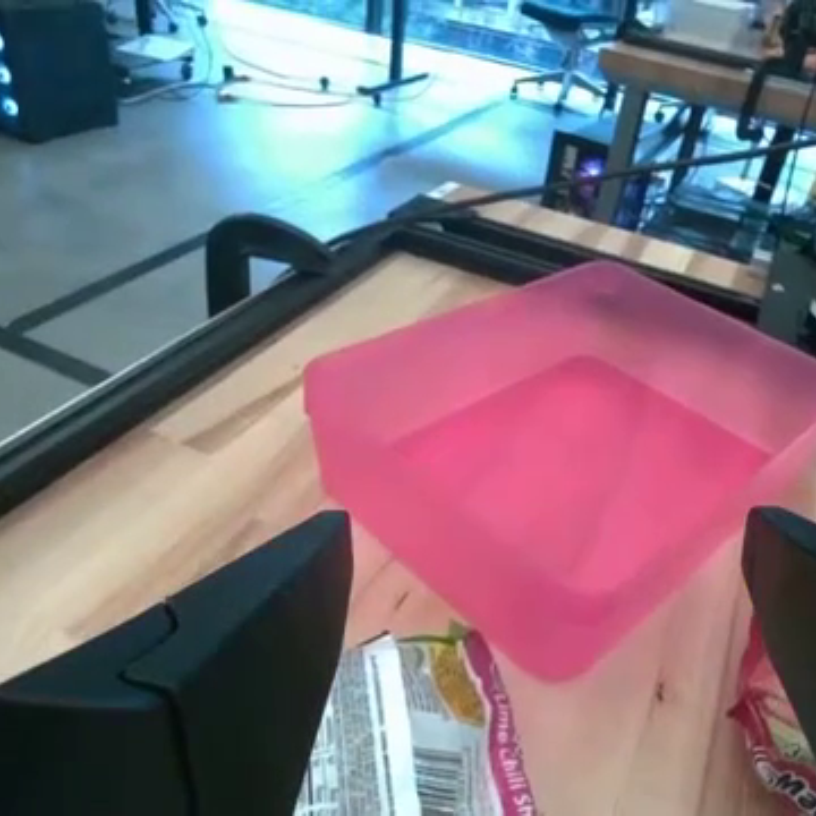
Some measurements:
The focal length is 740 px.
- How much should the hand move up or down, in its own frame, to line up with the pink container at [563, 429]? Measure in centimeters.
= down by 10.7
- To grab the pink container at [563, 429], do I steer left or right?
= right
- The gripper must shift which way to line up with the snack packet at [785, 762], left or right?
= right
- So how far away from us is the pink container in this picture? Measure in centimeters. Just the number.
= 45.2
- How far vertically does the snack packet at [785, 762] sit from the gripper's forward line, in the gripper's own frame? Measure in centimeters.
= down by 14.4
